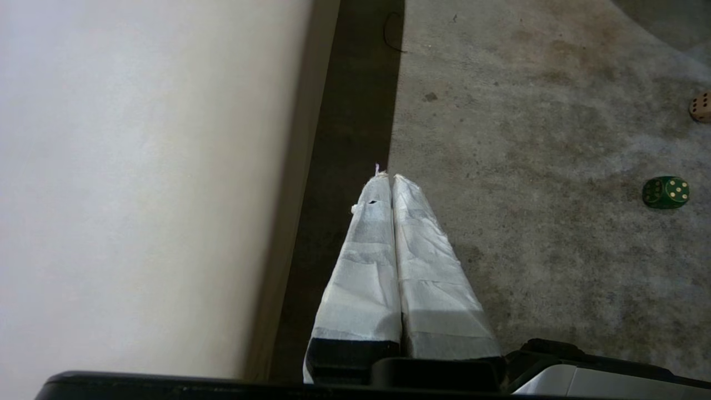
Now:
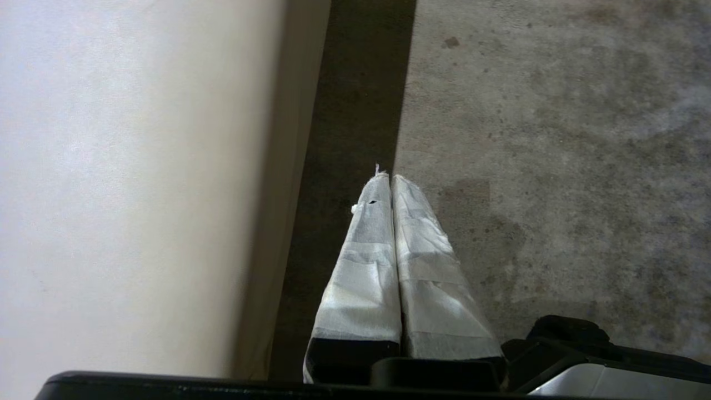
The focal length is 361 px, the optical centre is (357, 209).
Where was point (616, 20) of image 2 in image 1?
[568, 80]
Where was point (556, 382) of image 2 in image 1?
[535, 382]
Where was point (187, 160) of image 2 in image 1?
[229, 156]
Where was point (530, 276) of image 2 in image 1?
[512, 304]
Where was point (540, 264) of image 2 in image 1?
[521, 291]
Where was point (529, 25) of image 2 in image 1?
[495, 84]
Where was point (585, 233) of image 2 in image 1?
[559, 262]
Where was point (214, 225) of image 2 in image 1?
[247, 206]
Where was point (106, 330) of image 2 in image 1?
[160, 285]
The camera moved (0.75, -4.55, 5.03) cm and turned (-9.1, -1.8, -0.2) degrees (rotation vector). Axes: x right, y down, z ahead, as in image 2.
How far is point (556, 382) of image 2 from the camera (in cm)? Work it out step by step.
Same point in image 1: (535, 382)
Lens distortion: small
With the camera's turn undone = (535, 382) rotated by (9.1, 1.8, 0.2) degrees = (538, 319)
Disparity in y = 319 − 382 = -63 px
Pixels from centre = 319 − 209 = 110 px
Depth = (focal length × move down − pixels from centre × move ahead) / disparity = (361 × (-4.55) − 110 × 5.03) / (-63) = (-1642.55 − 553.3) / (-63) = -2195.85 / (-63) = 34.9 cm
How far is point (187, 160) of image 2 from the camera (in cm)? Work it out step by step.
Same point in image 1: (229, 156)
Lens distortion: small
With the camera's turn undone = (229, 156) rotated by (9.1, 1.8, 0.2) degrees = (237, 96)
Disparity in y = 96 − 160 = -64 px
Pixels from centre = 96 − 209 = -113 px
Depth = (focal length × move down − pixels from centre × move ahead) / disparity = (361 × (-4.55) − (-113) × 5.03) / (-64) = (-1642.55 − (-568.39)) / (-64) = -1074.16 / (-64) = 16.8 cm
